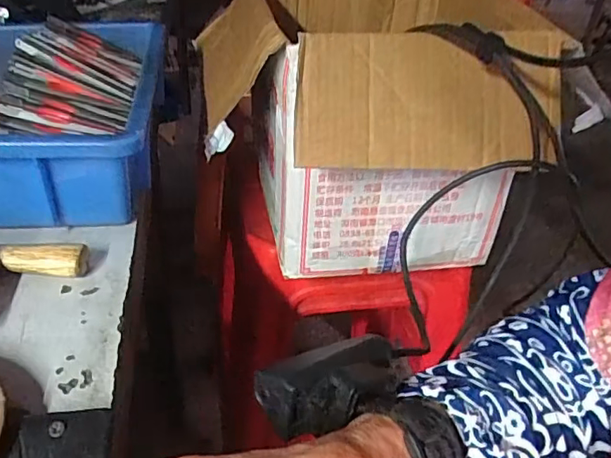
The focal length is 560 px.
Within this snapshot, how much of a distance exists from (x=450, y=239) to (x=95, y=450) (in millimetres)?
425

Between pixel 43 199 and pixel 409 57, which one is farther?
pixel 409 57

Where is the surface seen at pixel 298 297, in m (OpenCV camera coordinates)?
(-0.009, 0.083, 0.671)

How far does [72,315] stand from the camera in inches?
12.90

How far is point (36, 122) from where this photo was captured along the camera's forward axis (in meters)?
0.429

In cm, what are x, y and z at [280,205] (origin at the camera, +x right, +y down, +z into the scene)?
(-2.6, -2.3, 55.3)

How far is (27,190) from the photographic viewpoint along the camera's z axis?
1.242 ft

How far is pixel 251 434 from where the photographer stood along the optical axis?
98.3cm

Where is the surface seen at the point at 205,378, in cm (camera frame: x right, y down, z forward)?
(-20.1, 30.3, 110.0)

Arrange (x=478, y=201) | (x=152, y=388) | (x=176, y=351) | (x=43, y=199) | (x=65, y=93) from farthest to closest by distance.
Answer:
1. (x=176, y=351)
2. (x=152, y=388)
3. (x=478, y=201)
4. (x=65, y=93)
5. (x=43, y=199)

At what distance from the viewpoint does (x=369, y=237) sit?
0.566 meters

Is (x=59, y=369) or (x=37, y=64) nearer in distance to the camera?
(x=59, y=369)

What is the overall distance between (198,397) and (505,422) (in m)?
0.843

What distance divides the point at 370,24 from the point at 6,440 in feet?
2.193

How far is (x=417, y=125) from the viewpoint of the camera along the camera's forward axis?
45.7 centimetres

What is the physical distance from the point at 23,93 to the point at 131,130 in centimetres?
14.3

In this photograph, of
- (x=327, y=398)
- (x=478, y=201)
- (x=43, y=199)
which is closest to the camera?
(x=327, y=398)

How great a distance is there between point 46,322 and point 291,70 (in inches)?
10.83

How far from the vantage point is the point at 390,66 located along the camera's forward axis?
1.502 ft

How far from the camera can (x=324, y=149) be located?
44.6 cm

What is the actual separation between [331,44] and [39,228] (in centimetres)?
26.4

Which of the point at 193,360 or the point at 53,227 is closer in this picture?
the point at 53,227

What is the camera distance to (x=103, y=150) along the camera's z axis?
0.354m
